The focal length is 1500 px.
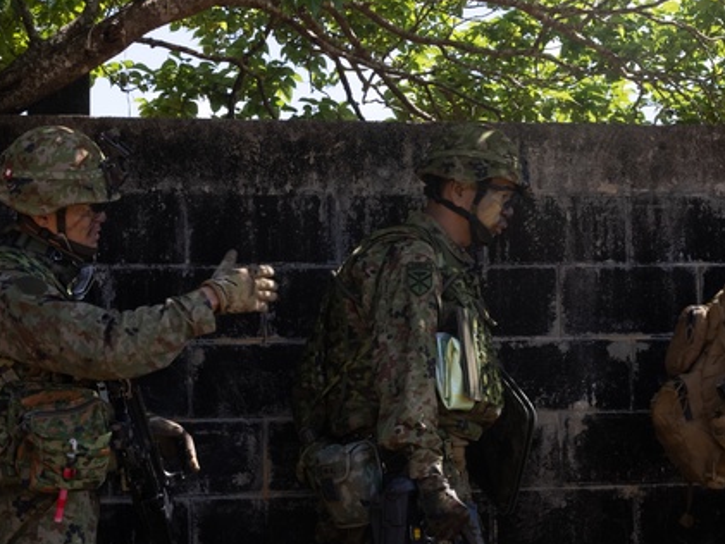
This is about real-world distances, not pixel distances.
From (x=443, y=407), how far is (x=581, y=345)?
975 mm

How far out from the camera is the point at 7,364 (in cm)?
408

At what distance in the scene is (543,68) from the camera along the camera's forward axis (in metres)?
8.21

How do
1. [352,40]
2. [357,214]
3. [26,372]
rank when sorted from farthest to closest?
[352,40] → [357,214] → [26,372]

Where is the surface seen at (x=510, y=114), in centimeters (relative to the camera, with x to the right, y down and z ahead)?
(74, -78, 756)

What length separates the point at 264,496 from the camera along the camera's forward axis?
189 inches

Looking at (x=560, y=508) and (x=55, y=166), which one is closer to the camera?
(x=55, y=166)

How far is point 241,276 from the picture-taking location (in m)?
4.12

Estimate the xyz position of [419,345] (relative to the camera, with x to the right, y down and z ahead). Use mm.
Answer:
(156, 202, 4124)

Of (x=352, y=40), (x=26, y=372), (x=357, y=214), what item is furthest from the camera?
(x=352, y=40)

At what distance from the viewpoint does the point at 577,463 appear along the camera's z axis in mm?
4971

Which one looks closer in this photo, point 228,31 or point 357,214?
point 357,214

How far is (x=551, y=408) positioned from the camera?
4970 mm

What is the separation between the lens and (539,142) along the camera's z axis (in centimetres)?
507

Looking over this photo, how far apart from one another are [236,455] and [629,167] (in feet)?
5.39

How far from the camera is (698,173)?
5151mm

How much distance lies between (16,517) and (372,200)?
160 centimetres

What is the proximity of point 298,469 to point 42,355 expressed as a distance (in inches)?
35.7

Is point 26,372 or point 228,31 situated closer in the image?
point 26,372

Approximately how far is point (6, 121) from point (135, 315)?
1.11 m

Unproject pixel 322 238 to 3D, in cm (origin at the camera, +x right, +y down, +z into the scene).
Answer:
(-13, -11, 492)

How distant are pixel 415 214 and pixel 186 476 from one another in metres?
1.08

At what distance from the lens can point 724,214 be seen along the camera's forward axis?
16.9 ft
